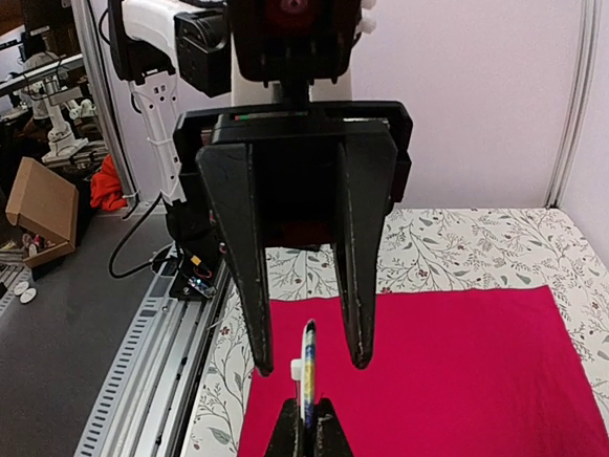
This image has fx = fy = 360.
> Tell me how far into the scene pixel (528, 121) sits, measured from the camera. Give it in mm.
From the viewpoint of this photo, pixel (528, 121) is 635 millimetres away.
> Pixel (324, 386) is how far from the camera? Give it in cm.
The estimated depth of pixel (324, 386) from the camera is 41.6 centimetres.
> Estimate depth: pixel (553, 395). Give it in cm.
Pixel (553, 395) has a depth from the camera of 35.0 centimetres.
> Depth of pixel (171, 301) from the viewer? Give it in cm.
From the viewpoint of this photo, pixel (171, 301) is 55.2 centimetres away.
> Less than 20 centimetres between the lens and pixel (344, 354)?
No.
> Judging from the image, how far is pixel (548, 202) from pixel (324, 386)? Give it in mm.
The actual distance between pixel (548, 202) and pixel (324, 386) is close to 705 millimetres.
